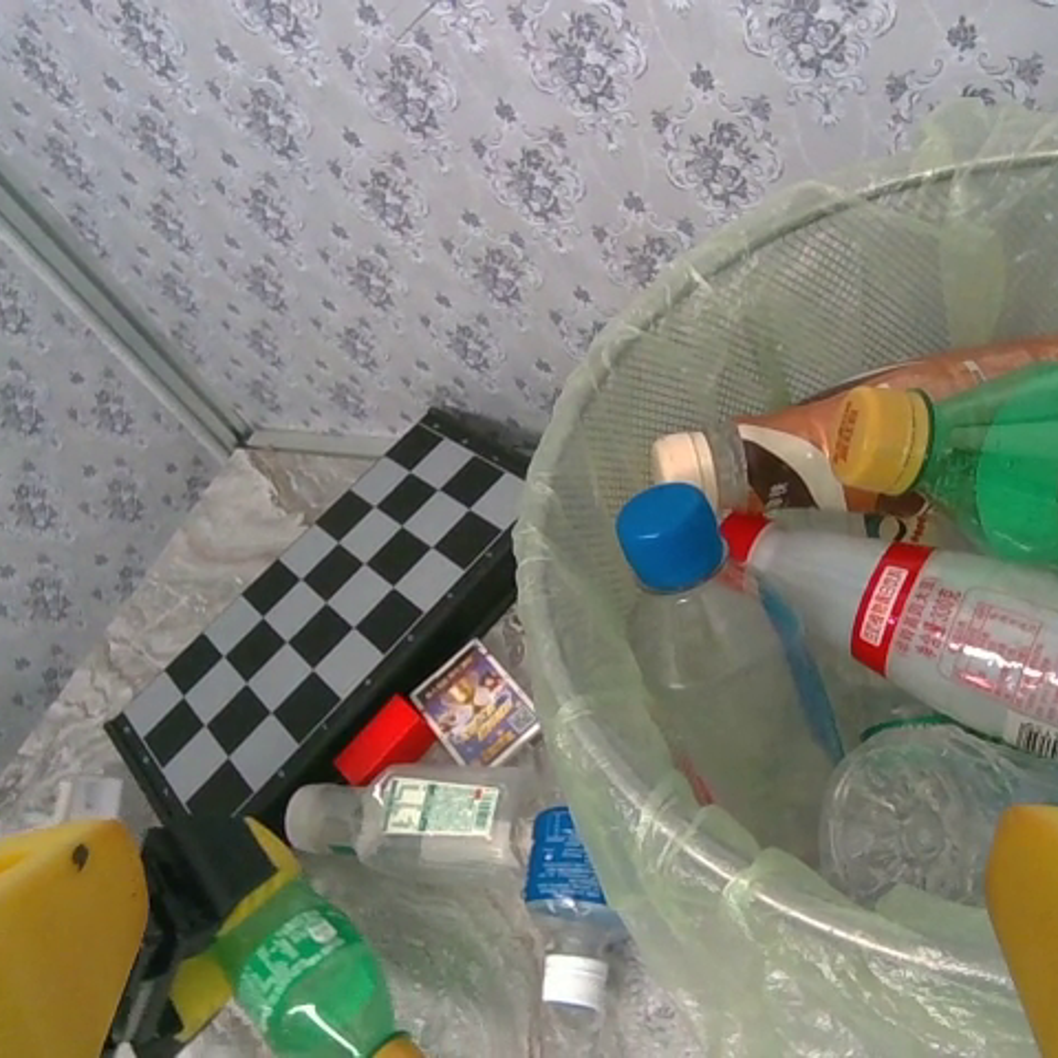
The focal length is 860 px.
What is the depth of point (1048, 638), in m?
0.244
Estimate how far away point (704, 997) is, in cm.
21.9
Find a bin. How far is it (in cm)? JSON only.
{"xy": [1026, 221], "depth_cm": 29.3}
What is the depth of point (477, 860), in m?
0.455
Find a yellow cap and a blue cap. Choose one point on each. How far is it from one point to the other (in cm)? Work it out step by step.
Yellow cap: pixel (884, 424), depth ≈ 24.0 cm
Blue cap: pixel (668, 530), depth ≈ 25.9 cm
Difference in the image plane ≈ 6.5 cm
Depth difference = 25.9 − 24.0 = 1.9 cm
Straight-line distance = √(difference in the image plane² + depth difference²) = √(6.5² + 1.9²) = 6.8 cm
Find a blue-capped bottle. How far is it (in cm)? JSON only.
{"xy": [737, 721], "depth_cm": 27.4}
